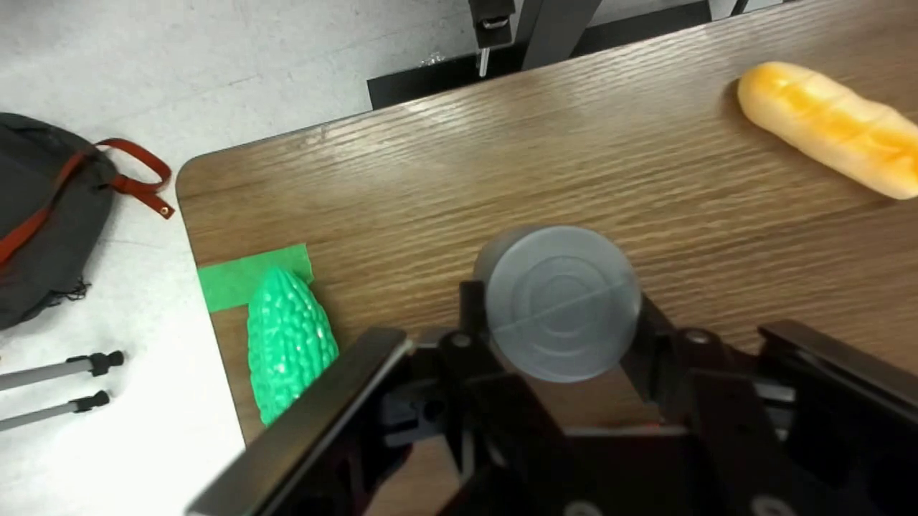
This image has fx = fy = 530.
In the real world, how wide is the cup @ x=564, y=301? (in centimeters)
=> 4.3 cm
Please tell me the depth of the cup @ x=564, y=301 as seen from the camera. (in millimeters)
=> 145 mm
